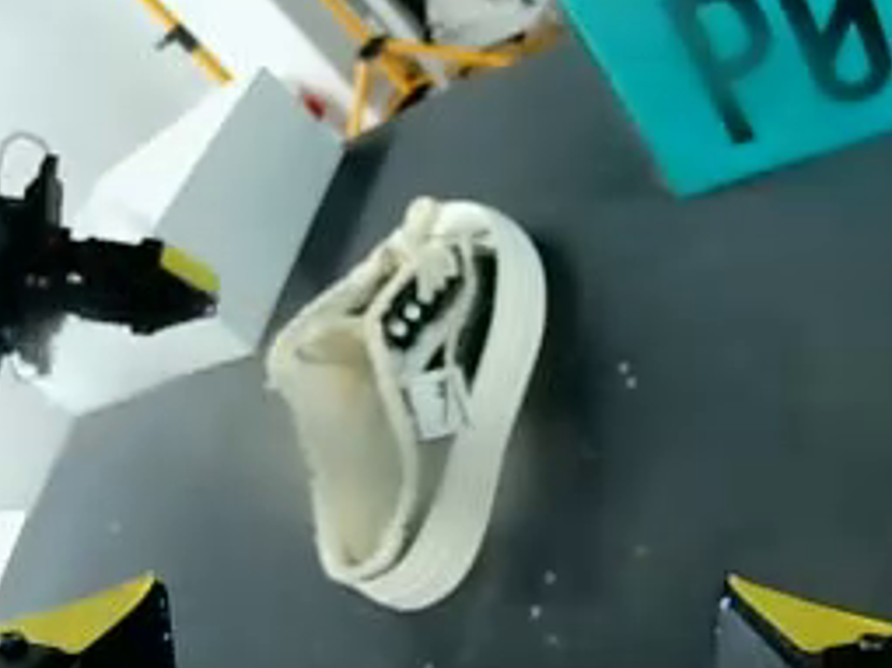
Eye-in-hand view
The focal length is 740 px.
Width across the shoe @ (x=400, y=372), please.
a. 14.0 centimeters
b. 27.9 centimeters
a. 14.0 centimeters
